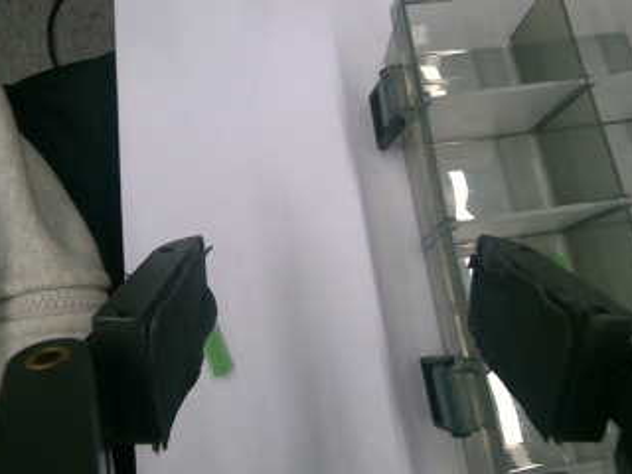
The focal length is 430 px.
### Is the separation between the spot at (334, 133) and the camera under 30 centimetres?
yes

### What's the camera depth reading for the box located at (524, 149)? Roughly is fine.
about 20 centimetres

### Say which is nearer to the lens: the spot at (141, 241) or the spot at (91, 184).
the spot at (141, 241)

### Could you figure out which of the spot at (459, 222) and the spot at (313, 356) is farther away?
the spot at (313, 356)

